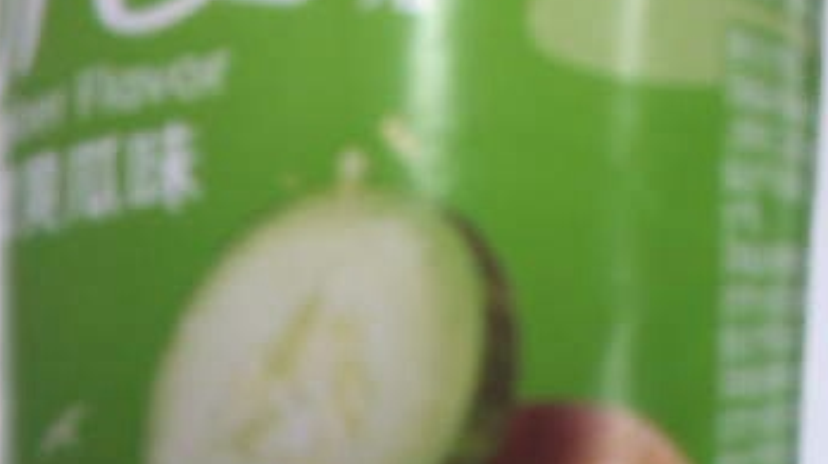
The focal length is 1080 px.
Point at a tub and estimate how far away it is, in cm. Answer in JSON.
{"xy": [400, 279], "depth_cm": 6.0}
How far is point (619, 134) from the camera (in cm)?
6.4
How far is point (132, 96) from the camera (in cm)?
6.2
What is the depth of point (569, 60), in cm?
6.2
